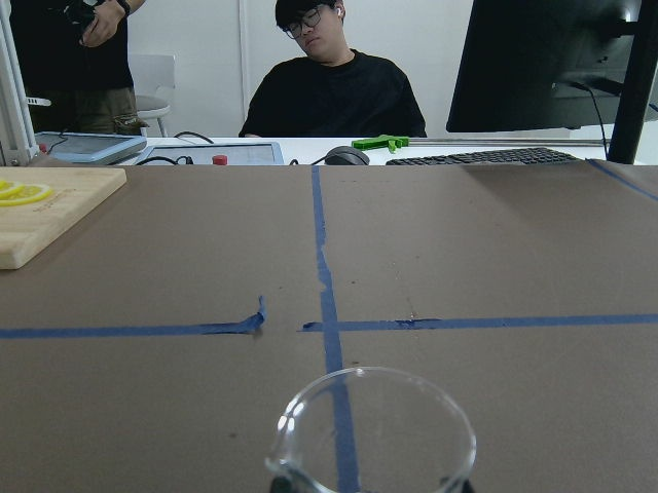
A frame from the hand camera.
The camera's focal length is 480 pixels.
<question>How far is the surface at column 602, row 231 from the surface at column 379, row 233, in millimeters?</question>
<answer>~220 mm</answer>
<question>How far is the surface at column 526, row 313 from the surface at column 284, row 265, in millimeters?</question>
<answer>~185 mm</answer>
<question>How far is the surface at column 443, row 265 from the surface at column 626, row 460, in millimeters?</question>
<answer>~199 mm</answer>
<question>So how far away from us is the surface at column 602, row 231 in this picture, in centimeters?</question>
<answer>Close to 46.5 cm.</answer>
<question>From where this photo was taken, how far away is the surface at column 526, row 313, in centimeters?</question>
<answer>Its depth is about 32.6 cm.</answer>
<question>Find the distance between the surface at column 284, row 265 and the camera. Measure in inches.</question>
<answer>15.2 in.</answer>
